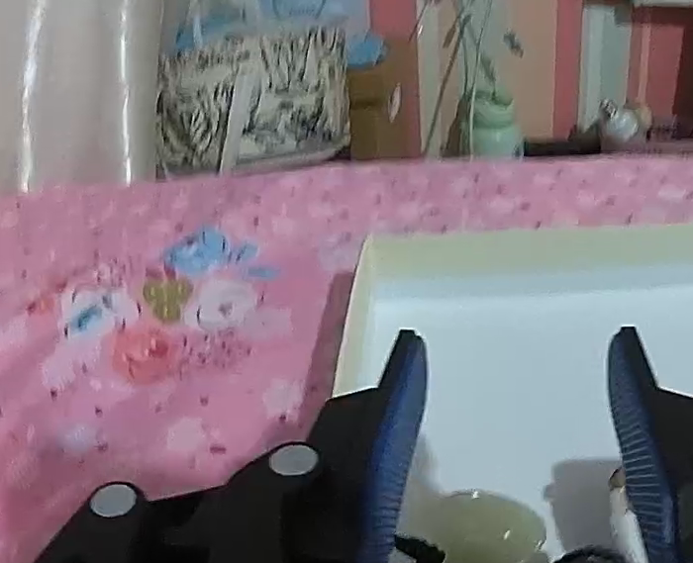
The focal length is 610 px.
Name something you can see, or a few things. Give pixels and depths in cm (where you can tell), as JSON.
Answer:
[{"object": "pale green jade ring", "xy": [491, 523]}, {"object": "shallow white box", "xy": [614, 259], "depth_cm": 25.7}]

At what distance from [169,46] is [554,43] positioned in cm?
64.8

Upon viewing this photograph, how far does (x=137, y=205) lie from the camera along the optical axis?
0.390 meters

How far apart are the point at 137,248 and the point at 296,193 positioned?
0.103m

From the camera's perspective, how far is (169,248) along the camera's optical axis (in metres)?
0.313

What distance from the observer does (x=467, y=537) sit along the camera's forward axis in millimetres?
172

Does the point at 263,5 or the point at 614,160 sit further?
the point at 263,5

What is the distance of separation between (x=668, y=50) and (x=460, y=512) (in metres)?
1.022

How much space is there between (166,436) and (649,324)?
205 mm

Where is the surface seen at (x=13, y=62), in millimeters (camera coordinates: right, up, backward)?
(-292, 163, -438)

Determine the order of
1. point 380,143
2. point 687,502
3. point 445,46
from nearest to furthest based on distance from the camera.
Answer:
point 687,502 < point 380,143 < point 445,46

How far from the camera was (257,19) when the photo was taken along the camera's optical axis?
82.6 centimetres

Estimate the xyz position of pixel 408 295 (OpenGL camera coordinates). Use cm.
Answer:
(2.8, -0.6, -27.7)

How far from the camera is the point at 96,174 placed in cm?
51.9

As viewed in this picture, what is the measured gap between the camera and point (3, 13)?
0.409m

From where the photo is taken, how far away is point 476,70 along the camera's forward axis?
0.987m

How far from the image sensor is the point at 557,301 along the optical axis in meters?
0.266

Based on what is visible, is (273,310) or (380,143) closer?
(273,310)
